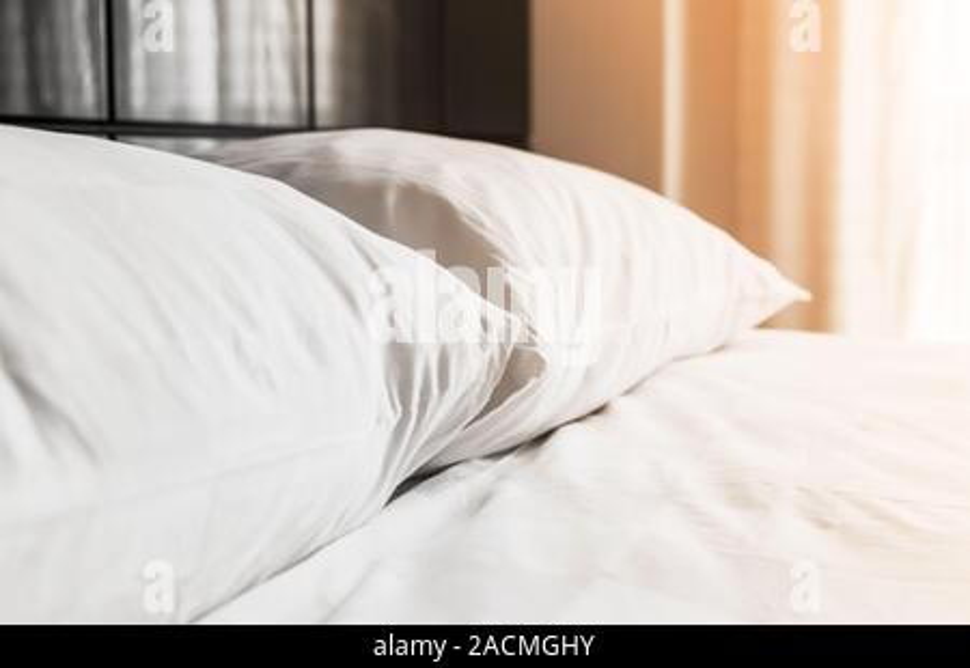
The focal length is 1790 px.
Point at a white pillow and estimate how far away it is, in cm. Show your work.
Position in the image: (537, 246)
Opposite edges: (227, 147), (731, 337)
Size in the image = √((731 − 227)² + (337 − 147)²) = 539 px
Actual size ≈ 50.0 cm
Distance from the camera = focal length × actual size / size in the image = 1790 × 50.0 / 539 = 166.0 cm
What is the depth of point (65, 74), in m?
1.763
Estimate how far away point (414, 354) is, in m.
1.291
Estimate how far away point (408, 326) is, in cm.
129.7
